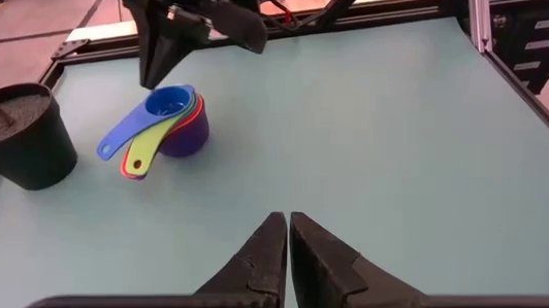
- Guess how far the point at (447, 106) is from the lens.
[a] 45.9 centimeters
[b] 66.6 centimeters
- [a]
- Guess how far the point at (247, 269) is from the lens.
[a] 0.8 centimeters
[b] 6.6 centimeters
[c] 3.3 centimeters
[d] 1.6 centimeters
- [b]
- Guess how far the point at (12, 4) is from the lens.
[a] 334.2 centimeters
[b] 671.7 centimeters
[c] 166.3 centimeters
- [a]
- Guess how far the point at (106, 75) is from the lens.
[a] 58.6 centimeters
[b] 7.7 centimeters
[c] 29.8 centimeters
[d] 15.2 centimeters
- [a]
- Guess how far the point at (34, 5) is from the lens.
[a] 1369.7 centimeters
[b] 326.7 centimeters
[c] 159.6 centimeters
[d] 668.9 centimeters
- [b]
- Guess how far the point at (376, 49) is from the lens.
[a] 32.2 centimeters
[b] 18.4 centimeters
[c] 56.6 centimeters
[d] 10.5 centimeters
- [c]
